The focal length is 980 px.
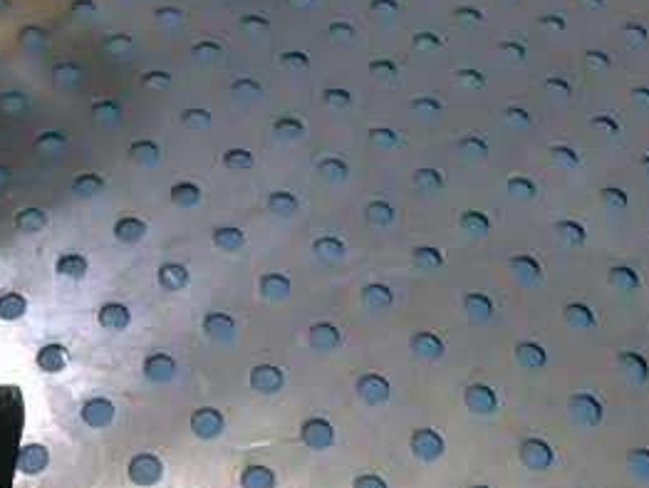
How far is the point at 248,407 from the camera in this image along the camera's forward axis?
183mm

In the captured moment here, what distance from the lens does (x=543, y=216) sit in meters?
0.21

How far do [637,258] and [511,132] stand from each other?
4.0 centimetres

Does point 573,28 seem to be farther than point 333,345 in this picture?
Yes

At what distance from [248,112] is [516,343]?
0.257ft

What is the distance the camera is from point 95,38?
0.23 m

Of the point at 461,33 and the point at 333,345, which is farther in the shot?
the point at 461,33

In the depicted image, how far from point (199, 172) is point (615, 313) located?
0.09 meters

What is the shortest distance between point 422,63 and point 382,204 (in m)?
0.04

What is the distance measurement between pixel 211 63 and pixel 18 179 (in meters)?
0.05

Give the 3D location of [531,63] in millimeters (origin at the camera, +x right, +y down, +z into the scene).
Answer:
(48, -42, 239)

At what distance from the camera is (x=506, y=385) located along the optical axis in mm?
192

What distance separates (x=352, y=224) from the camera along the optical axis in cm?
20.9

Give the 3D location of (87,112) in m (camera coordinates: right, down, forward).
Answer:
(-0.053, -0.029, 0.218)

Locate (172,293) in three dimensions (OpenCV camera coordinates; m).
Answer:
(-0.031, 0.010, 0.194)

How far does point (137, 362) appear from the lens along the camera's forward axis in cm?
18.5

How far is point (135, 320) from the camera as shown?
19.0 centimetres

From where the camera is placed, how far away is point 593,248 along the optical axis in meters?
0.21

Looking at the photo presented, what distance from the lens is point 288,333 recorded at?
192mm
